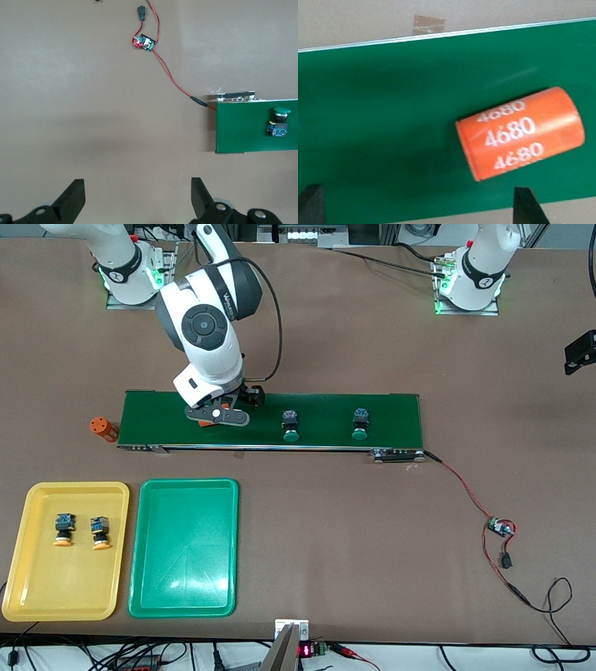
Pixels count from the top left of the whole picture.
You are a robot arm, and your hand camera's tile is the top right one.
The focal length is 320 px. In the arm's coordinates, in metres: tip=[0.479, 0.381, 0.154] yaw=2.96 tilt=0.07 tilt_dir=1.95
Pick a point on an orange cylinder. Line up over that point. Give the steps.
Orange cylinder: pixel (521, 134)
Going straight down, the gripper lands at: (424, 134)
Gap right in the picture ≈ 0.065 m
Gap up in the picture ≈ 0.014 m
Picture right, in the arm's axes = (cos(yaw), sin(yaw)) = (cos(2.96), sin(2.96)) = (-0.984, 0.181)
Picture up, in the arm's axes = (-sin(yaw), cos(yaw)) = (-0.181, -0.984)
Move = gap right · picture right + gap up · picture up = 0.065 · (-0.984, 0.181) + 0.014 · (-0.181, -0.984) = (-0.066, -0.002) m
Goal = tip + move = (0.479, 0.381) + (-0.066, -0.002) = (0.413, 0.379) m
Length of the move = √((-0.066)² + (-0.002)²) = 0.066 m
Already lined up (within 0.02 m)? 0.066 ≥ 0.02, so no
